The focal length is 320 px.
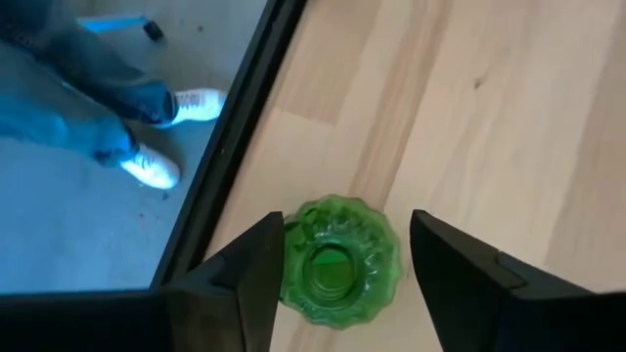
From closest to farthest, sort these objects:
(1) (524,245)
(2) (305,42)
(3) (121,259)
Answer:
1. (1) (524,245)
2. (2) (305,42)
3. (3) (121,259)

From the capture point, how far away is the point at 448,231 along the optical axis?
8.7 cm

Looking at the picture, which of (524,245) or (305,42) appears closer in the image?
(524,245)

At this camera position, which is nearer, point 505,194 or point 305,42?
point 505,194

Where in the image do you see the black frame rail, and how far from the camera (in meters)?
(230, 157), 0.210 meters

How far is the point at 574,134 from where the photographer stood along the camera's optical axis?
0.188m

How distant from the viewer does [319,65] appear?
21.7 cm

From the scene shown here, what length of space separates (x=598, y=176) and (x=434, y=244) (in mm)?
168

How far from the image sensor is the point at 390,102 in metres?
0.206

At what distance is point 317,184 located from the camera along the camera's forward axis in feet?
0.671

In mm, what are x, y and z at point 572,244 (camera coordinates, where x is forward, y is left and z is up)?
(179, -150, -40)

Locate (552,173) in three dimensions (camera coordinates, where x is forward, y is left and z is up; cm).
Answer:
(18.7, -14.3, 0.1)

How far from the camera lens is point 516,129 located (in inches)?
7.60

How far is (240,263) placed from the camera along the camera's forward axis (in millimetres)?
70

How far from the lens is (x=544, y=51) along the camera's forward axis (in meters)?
0.198

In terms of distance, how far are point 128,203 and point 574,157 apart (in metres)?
0.964

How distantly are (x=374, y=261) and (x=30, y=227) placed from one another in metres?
1.169

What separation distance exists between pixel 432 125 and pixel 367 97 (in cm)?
4.6
